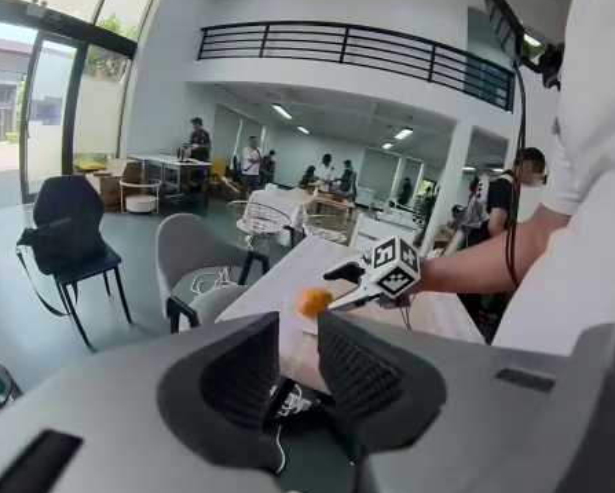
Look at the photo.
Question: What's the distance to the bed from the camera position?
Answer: I don't see the bed anywhere in the frame.

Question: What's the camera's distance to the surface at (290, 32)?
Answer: Around 252 cm.

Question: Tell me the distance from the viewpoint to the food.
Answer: Somewhere near 48 cm.

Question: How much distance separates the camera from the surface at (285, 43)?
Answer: 263 cm.

